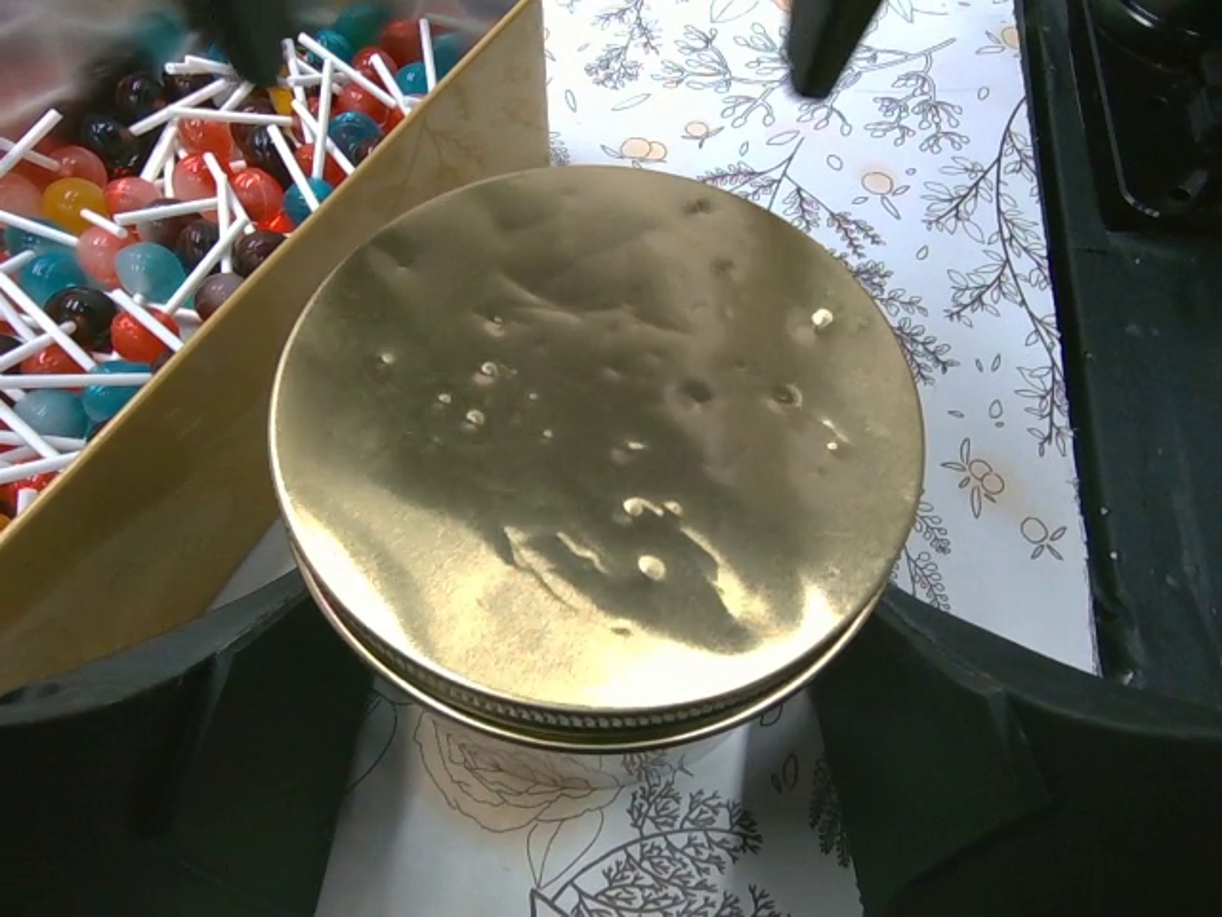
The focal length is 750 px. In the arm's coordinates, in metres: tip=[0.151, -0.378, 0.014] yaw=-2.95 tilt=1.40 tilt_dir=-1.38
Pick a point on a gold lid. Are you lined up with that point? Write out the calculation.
Gold lid: at (596, 421)
Going straight down, the gripper lands at: (589, 556)
Offset right in the picture ~ 0.000 m
Offset up in the picture ~ -0.009 m, after correcting for the viewing angle (in raw pixels, the point is above the landing spot)
Picture right, in the arm's axes = (cos(yaw), sin(yaw)) = (cos(-2.95), sin(-2.95)) = (-0.982, -0.190)
Picture up, in the arm's axes = (-sin(yaw), cos(yaw)) = (0.190, -0.982)
Move = offset right * picture right + offset up * picture up = 0.000 * (-0.982, -0.190) + (-0.009) * (0.190, -0.982) = (-0.002, 0.009) m
Goal = tip + move = (0.151, -0.378) + (-0.002, 0.009) = (0.149, -0.369) m
Distance to move = sqrt((-0.002)**2 + 0.009**2) = 0.009 m
Lined up (within 0.02 m)? 0.009 < 0.02, so yes
